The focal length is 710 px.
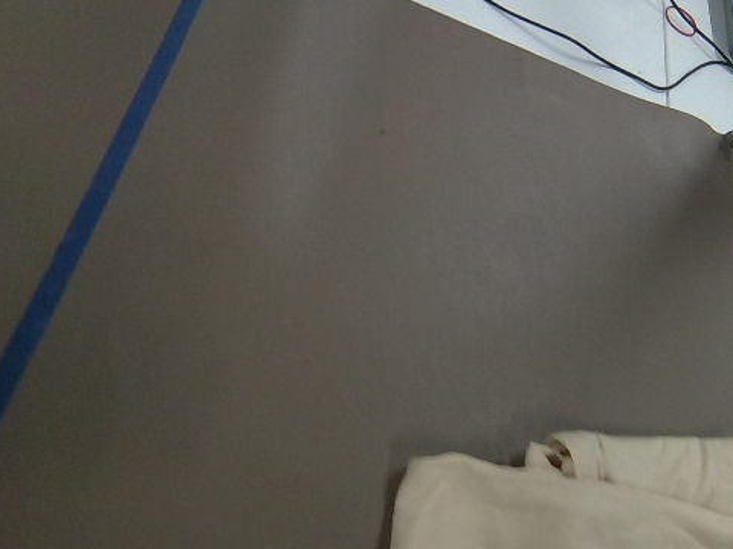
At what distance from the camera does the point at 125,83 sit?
0.362 metres

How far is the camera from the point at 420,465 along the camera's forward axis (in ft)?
1.029

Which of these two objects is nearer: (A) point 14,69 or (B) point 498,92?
(A) point 14,69

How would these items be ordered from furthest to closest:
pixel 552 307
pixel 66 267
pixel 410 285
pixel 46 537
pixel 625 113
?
pixel 625 113
pixel 552 307
pixel 410 285
pixel 66 267
pixel 46 537

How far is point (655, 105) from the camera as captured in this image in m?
0.495

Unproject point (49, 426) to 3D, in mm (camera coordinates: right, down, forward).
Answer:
(-121, 58, 277)

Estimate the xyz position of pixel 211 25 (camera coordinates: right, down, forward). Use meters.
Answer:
(-0.083, -0.135, 0.397)

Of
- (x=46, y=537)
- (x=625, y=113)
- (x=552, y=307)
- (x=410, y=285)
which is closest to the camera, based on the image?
(x=46, y=537)

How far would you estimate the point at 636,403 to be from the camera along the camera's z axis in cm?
37.2

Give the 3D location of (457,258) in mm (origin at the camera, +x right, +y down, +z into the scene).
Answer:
(49, -9, 378)

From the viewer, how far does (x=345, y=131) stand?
393 millimetres

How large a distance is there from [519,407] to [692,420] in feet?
0.358

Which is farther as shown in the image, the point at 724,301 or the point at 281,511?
the point at 724,301

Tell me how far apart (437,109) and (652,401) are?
20.8cm

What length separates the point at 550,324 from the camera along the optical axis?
0.378 meters

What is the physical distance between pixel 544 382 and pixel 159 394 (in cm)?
18.8

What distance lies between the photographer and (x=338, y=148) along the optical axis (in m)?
0.386

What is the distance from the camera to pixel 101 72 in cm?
36.0

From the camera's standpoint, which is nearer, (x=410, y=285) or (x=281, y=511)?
(x=281, y=511)

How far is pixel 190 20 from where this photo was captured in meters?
0.394

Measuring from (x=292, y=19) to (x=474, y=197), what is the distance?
0.147 m

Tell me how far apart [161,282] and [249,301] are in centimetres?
3.9

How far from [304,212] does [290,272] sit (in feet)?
0.115
